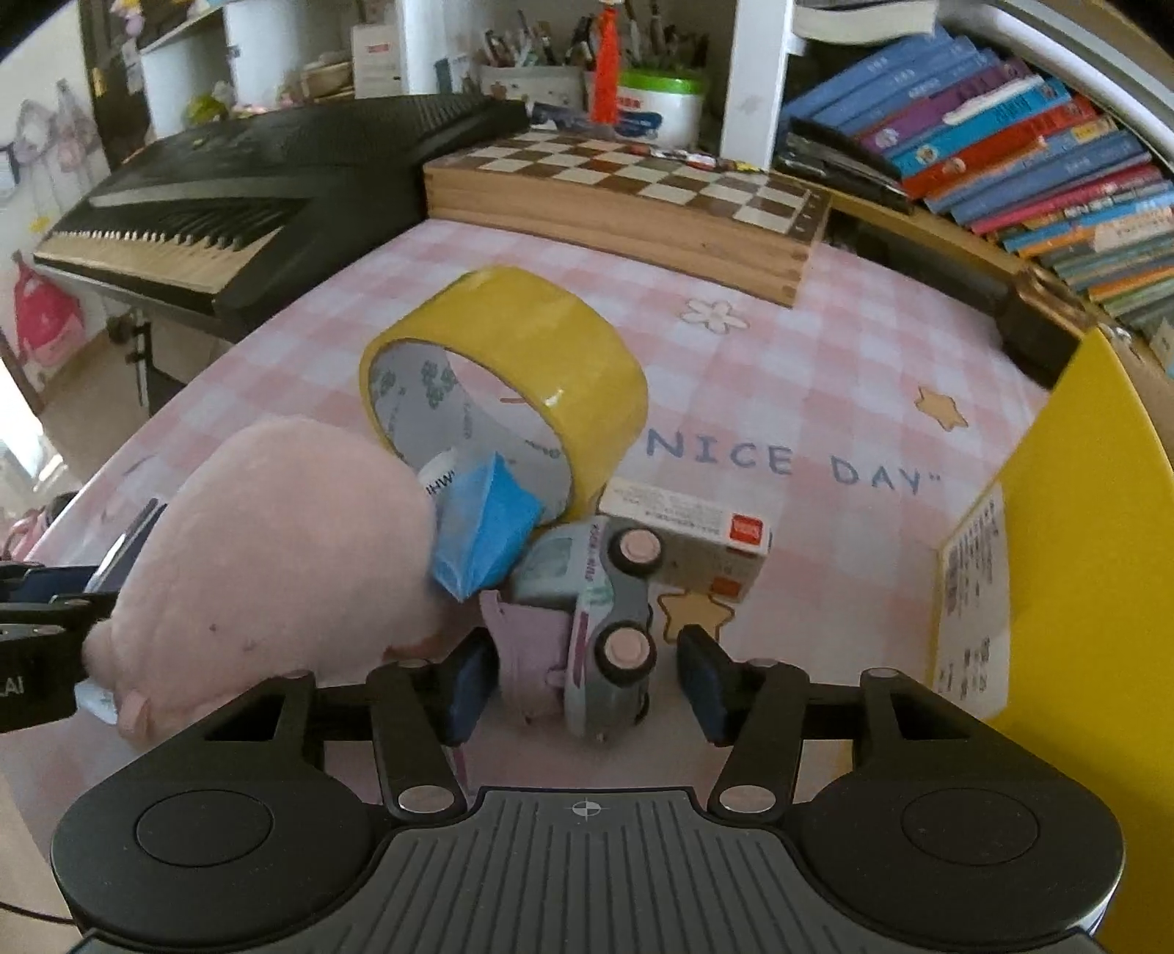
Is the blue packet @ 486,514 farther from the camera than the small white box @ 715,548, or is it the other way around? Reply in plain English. Between the blue packet @ 486,514 and the small white box @ 715,548, the more distant from the lens is the small white box.
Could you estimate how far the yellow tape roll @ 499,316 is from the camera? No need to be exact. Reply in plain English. Along the camera's viewing axis, the yellow tape roll @ 499,316 is 15 cm out.
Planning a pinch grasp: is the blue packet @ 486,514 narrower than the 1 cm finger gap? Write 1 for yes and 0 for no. 0
